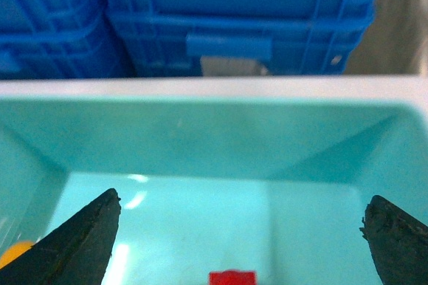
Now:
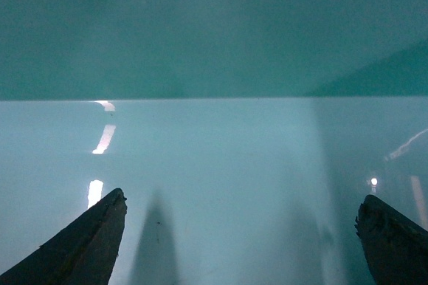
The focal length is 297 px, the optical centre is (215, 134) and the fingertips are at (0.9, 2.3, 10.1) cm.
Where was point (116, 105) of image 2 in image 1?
[146, 179]
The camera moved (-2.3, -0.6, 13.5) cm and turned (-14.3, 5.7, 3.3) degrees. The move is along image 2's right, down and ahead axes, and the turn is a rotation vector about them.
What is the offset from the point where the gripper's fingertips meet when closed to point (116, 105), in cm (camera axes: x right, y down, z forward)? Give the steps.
Same point in image 1: (146, 179)
Lens distortion: small
Corrected for the turn = (146, 179) rotated by (14.3, -5.7, -3.3) degrees = (115, 109)
Parallax in y = 109 - 105 = 4 px, too small to triangulate
Estimated depth ~ 13.9 cm
Right of the camera = (x - centre x) * depth / focal length = (116 - 215) * 13.9 / 297 = -4.6 cm
Down from the camera = (y - centre y) * depth / focal length = (105 - 134) * 13.9 / 297 = -1.4 cm
From the fingertips = (right, down, depth) - fingertips = (-4.6, -1.4, 13.9) - (0.9, 2.3, 10.1) = (-5.5, -3.7, 3.8) cm
Between the fingers? no
